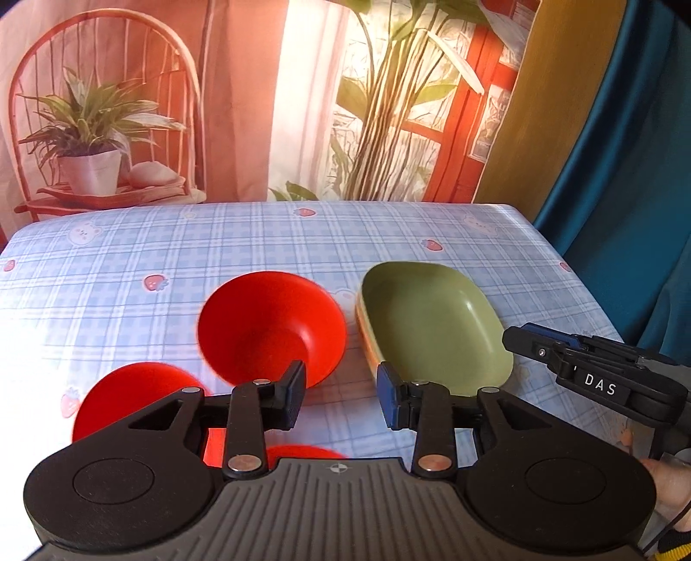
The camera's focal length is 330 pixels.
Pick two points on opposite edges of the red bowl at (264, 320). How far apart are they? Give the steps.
True size ≈ 11.6 cm
Opposite edges: (197, 326), (346, 330)
Size in the image = √((346 − 197)² + (330 − 326)²) = 149 px
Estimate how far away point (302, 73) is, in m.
0.395
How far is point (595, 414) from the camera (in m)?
0.275
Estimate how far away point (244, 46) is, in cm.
34.5
